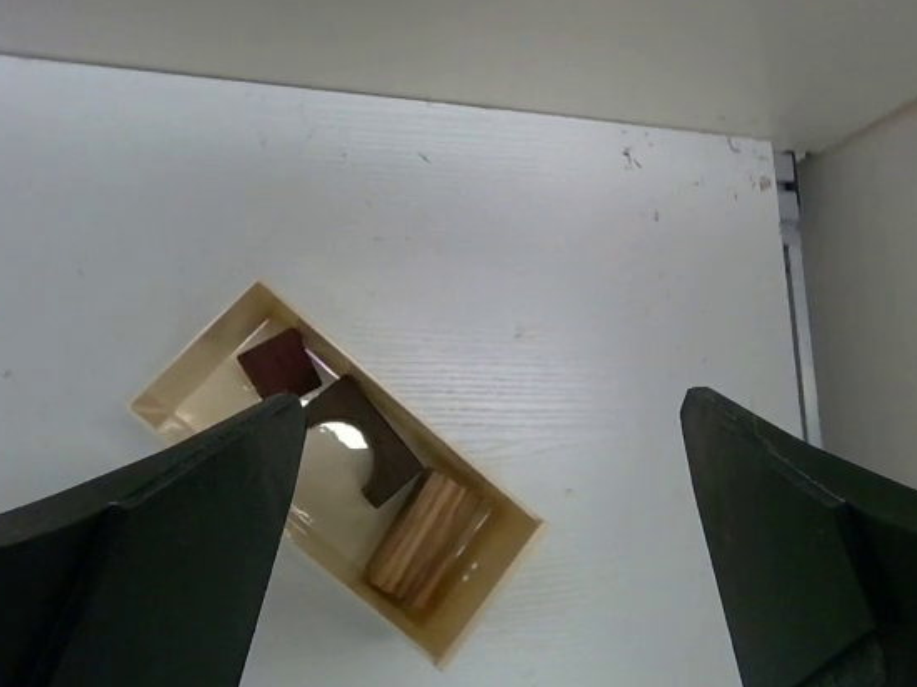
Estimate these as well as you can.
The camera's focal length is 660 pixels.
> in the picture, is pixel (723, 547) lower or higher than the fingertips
Lower.
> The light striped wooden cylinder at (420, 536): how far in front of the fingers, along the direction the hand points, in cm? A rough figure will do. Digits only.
4
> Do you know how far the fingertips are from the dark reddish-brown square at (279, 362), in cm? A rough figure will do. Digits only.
20
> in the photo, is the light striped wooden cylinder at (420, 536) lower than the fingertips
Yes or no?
Yes.
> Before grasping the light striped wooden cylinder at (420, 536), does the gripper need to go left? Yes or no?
Yes.
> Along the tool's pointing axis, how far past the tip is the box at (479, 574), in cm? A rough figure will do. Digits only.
3
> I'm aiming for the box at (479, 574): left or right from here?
left
